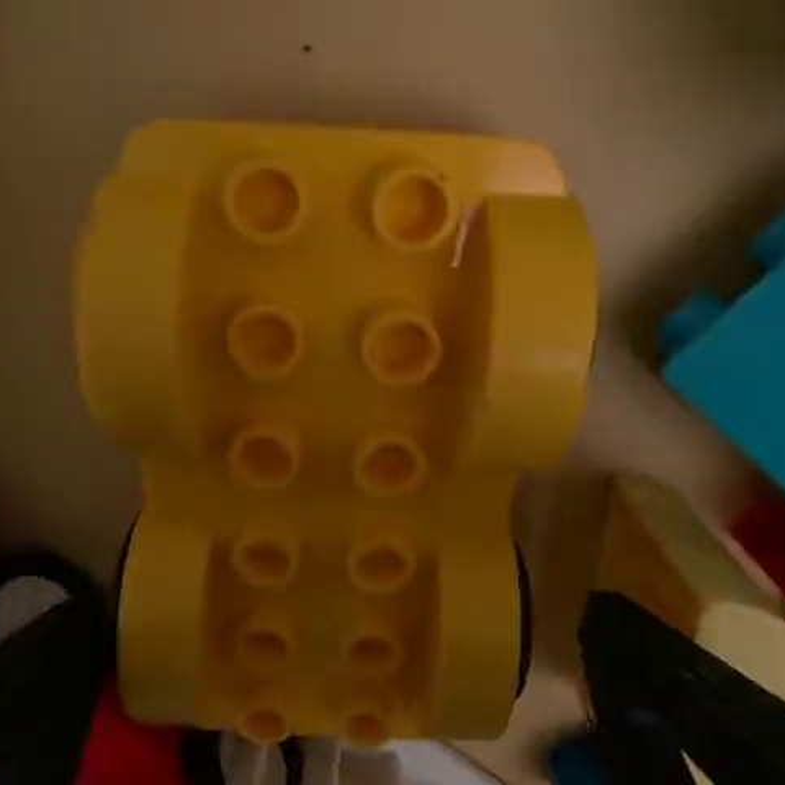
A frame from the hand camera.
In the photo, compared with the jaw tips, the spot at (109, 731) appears lower.
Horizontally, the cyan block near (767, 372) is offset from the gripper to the right.
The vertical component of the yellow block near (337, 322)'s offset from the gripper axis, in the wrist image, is 5cm up.
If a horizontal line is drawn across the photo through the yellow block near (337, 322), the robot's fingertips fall below it.
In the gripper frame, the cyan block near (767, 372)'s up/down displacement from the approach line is 4cm up.
